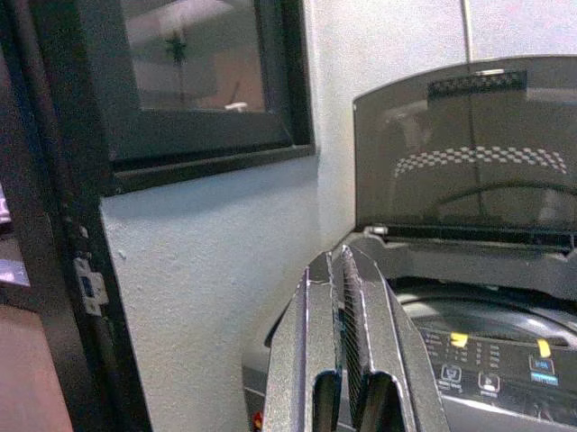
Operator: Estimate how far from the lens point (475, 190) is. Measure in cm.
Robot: 67 cm
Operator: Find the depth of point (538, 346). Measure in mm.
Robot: 419 mm
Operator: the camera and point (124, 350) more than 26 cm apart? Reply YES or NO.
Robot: YES
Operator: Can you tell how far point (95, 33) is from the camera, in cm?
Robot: 41 cm
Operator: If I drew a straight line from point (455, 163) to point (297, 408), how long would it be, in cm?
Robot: 69 cm
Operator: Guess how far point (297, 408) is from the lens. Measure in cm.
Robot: 7 cm
